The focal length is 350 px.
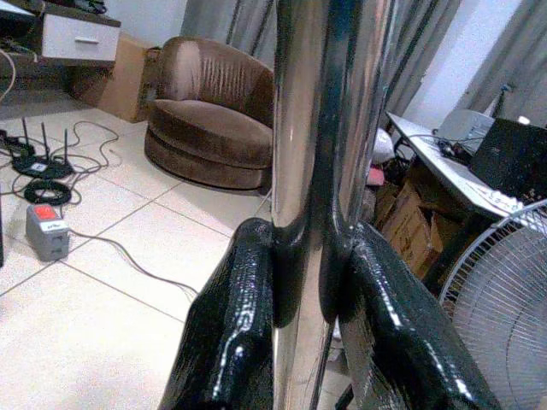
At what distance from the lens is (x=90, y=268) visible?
3.600 feet

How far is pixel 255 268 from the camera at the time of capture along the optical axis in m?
0.074

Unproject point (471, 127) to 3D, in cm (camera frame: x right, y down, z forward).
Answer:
(73.7, -27.5, 128.9)

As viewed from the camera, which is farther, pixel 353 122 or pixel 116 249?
pixel 116 249

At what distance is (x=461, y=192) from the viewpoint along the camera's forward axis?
0.772 meters

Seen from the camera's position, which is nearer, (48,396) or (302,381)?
(302,381)

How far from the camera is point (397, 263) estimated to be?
0.076 metres

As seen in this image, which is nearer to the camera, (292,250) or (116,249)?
(292,250)

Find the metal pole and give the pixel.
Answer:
(320, 103)

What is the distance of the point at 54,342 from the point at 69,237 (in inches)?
13.34

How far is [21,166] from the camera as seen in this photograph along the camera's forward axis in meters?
1.396

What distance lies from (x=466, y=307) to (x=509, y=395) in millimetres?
138

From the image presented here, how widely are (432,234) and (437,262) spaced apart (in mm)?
196

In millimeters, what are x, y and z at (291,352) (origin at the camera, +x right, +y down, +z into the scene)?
(5, 42, 97)

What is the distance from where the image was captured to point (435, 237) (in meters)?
0.959

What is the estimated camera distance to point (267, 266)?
7.6cm

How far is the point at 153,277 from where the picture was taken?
3.797 ft

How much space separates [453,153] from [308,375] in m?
1.309
